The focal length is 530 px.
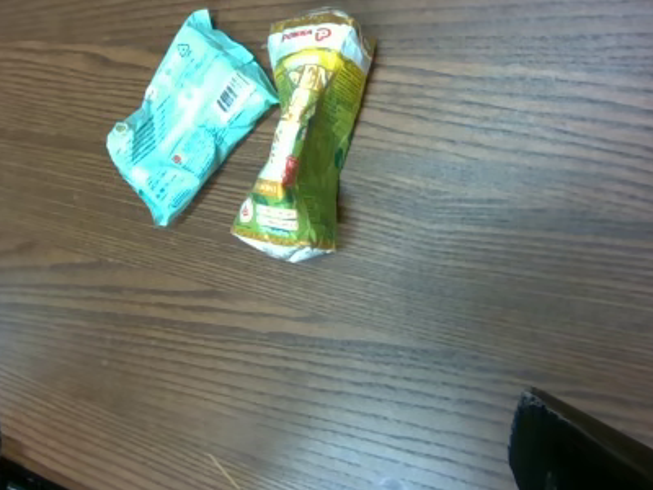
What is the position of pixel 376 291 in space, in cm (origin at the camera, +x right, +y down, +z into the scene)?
(2.9, 2.8, 33.5)

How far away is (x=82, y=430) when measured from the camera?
1.379 ft

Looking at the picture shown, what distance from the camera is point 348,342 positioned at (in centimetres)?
34.3

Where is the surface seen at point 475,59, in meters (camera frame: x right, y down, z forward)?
(0.082, -0.103, 0.303)

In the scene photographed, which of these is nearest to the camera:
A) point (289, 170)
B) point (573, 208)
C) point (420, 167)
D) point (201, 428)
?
point (289, 170)

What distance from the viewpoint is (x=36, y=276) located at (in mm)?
420

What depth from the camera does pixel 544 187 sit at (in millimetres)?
301

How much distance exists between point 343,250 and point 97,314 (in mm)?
210

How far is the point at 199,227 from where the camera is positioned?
0.367 meters

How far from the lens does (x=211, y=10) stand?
347 mm

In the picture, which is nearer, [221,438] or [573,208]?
[573,208]

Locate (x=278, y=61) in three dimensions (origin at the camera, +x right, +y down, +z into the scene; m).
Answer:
(-0.028, -0.105, 0.296)

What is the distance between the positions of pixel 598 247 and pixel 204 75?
0.244 meters

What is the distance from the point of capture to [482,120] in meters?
0.306

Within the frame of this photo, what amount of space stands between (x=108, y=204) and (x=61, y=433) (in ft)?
0.668

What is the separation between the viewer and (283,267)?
351 millimetres

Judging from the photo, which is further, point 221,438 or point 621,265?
point 221,438

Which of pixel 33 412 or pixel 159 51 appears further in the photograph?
pixel 33 412

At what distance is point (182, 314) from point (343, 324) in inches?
4.77

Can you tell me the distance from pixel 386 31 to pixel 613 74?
0.120m

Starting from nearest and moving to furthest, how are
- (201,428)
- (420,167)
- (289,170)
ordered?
1. (289,170)
2. (420,167)
3. (201,428)

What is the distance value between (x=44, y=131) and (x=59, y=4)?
0.101m

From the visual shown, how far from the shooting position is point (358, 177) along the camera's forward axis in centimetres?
33.0
